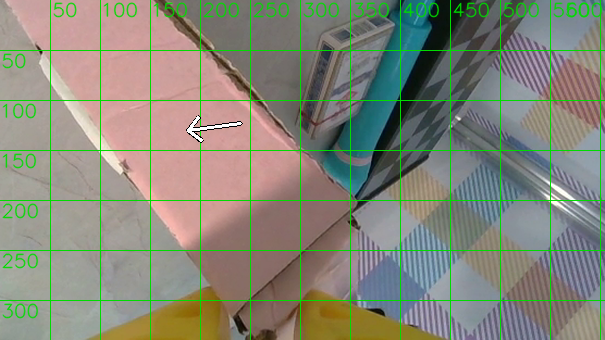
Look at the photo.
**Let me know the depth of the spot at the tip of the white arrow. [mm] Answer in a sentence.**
Relative to the camera, the spot at the tip of the white arrow sits at a depth of 91 mm.

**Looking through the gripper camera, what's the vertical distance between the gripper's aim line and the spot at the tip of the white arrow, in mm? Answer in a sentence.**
In the gripper frame, the vertical correction needed to align with the spot at the tip of the white arrow is 37 mm up.

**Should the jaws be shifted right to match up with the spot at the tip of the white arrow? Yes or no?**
No.

